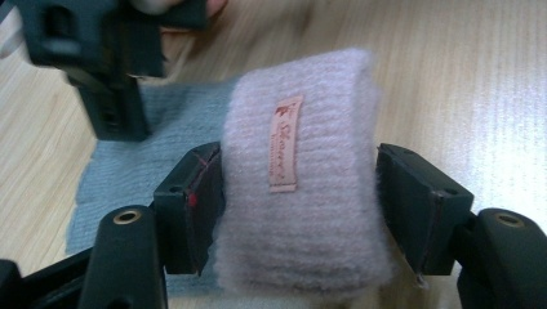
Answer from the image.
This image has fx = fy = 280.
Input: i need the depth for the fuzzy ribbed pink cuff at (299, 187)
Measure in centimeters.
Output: 8.0
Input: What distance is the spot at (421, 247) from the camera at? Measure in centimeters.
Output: 7.1
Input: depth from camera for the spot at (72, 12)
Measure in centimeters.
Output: 8.3
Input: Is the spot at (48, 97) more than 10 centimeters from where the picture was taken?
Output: yes
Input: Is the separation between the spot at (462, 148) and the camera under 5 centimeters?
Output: no
